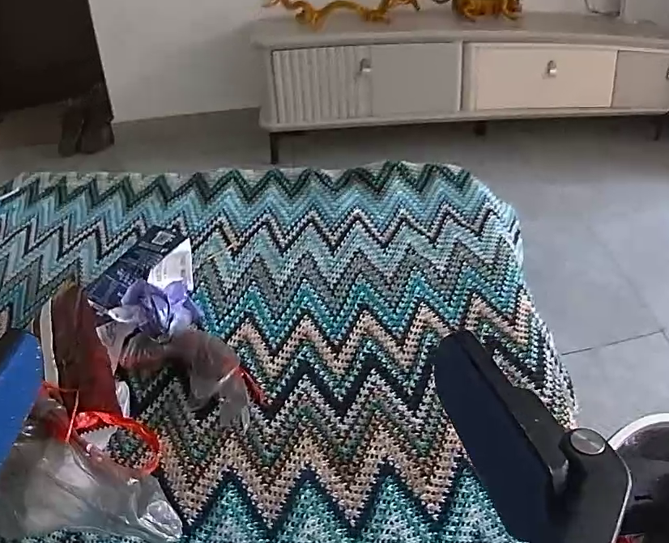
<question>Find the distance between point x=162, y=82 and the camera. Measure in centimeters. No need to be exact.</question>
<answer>~165 centimeters.</answer>
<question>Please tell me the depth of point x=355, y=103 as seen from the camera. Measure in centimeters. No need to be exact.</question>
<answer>~147 centimeters.</answer>
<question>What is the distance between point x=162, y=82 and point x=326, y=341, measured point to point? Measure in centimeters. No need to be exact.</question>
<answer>~161 centimeters.</answer>
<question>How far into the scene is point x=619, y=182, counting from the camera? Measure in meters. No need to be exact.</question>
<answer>~1.42 meters.</answer>
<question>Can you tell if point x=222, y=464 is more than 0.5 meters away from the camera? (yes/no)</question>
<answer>No.</answer>
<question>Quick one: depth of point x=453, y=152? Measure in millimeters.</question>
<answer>~1579 millimeters.</answer>
